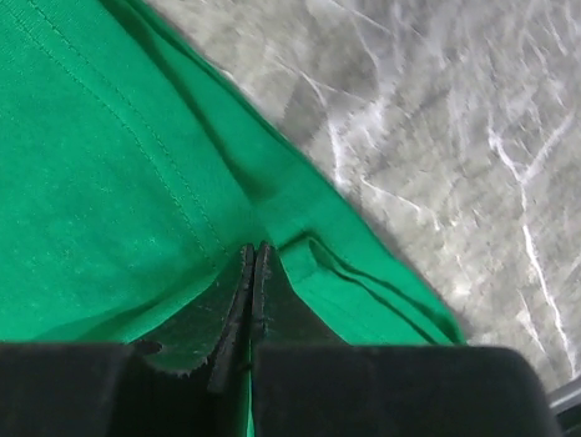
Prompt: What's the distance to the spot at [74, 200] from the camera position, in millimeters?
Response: It's 164 millimeters away.

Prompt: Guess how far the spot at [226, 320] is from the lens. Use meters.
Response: Roughly 0.090 meters from the viewpoint.

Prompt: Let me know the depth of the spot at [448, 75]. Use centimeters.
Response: Around 15.8 centimeters.

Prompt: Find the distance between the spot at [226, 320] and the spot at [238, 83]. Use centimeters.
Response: Just about 8.8 centimeters.

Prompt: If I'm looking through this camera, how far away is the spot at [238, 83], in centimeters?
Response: 15.3 centimeters, roughly.

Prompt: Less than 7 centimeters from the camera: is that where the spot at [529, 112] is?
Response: No

